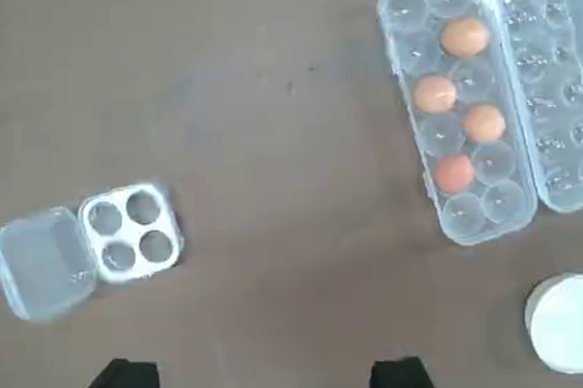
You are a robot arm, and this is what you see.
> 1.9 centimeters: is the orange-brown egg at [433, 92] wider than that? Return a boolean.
True
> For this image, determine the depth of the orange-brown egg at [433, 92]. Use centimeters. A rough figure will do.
Approximately 52 centimeters.
